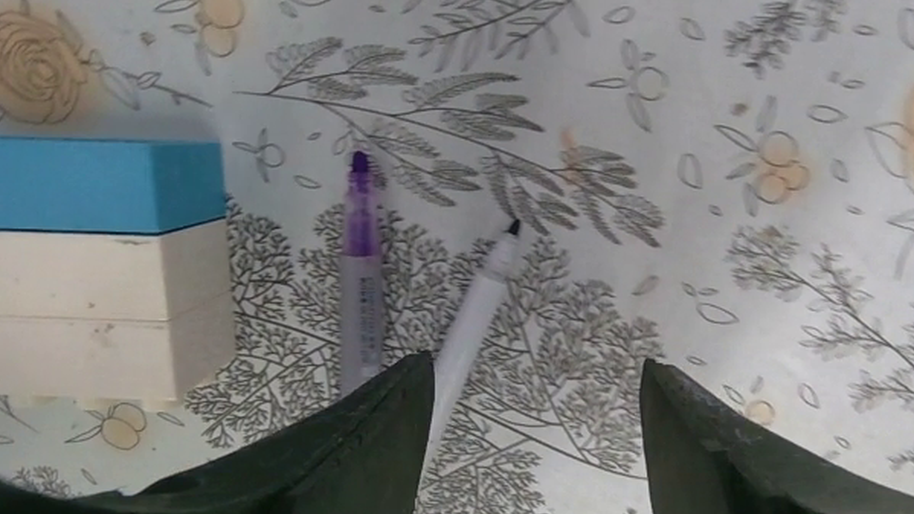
To guard the blue-and-cream toy block at column 45, row 292 against a sideways collision with the black-tipped pen at column 478, row 298, on which side of the blue-and-cream toy block at column 45, row 292 should a bumper go, right or left? -> right
From the wrist camera's view, if the gripper slides left, is it moving toward or away from the blue-and-cream toy block at column 45, row 292? -> toward
